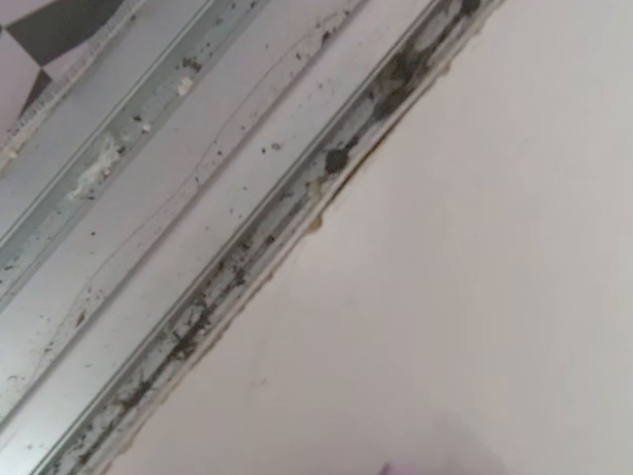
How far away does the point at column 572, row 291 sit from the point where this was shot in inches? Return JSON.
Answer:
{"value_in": 4.2}
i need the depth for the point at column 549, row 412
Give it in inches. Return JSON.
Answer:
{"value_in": 4.2}
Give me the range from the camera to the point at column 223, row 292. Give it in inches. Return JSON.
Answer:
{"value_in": 4.3}
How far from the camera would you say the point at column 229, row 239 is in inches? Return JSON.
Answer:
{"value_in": 4.5}
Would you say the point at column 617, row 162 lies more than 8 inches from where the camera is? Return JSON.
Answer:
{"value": false}
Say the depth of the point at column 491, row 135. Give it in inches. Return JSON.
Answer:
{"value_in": 4.3}
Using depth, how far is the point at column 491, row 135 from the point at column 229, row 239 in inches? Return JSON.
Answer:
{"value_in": 1.8}
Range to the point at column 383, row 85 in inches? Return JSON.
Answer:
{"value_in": 4.6}
